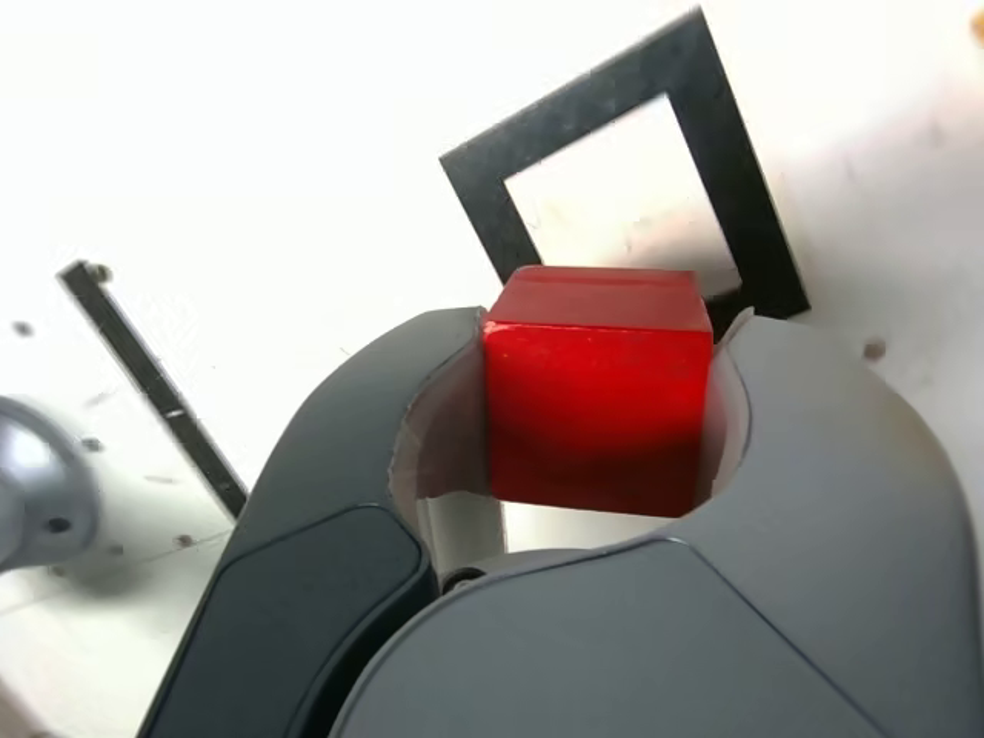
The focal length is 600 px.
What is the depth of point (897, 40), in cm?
17.7
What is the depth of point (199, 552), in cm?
32.7
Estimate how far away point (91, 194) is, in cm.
25.7
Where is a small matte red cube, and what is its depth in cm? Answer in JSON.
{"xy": [595, 352], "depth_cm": 10.5}
